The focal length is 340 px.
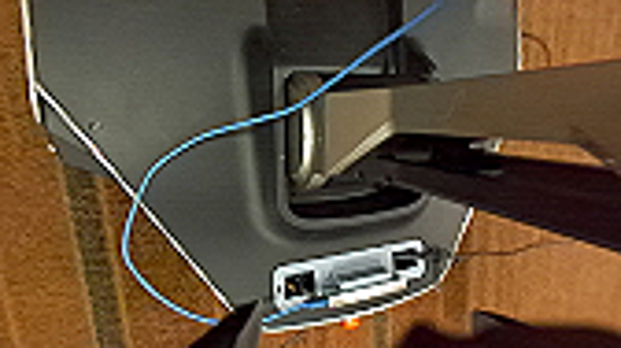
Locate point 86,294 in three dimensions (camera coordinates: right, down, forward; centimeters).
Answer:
(-43.7, 23.5, 65.4)

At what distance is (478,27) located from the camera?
0.505 m

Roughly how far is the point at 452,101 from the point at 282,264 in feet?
0.986

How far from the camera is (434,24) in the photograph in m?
0.473

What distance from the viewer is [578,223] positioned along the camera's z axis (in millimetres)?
144

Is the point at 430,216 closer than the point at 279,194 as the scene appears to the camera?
No

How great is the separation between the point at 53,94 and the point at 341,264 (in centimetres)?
36.5

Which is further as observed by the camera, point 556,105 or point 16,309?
point 16,309

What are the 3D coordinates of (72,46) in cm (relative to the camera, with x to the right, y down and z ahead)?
(-22.8, -12.2, 32.1)

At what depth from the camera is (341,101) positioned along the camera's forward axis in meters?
0.273

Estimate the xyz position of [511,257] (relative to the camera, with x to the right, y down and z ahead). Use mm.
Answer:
(688, 284, 1140)

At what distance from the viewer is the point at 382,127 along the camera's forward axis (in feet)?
0.783

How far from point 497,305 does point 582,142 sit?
4.076 ft

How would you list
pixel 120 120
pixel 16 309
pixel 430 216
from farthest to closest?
pixel 16 309 → pixel 430 216 → pixel 120 120

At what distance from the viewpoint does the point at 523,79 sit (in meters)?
0.145

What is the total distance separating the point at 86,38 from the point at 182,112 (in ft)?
0.358

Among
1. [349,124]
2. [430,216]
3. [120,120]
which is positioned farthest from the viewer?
[430,216]

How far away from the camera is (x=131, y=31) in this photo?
33.6 centimetres

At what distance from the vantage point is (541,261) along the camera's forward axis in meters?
1.197

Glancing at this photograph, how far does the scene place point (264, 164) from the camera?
0.390m

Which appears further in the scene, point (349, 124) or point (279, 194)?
point (279, 194)

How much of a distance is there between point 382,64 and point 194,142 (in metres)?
0.285

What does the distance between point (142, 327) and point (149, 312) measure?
0.031m
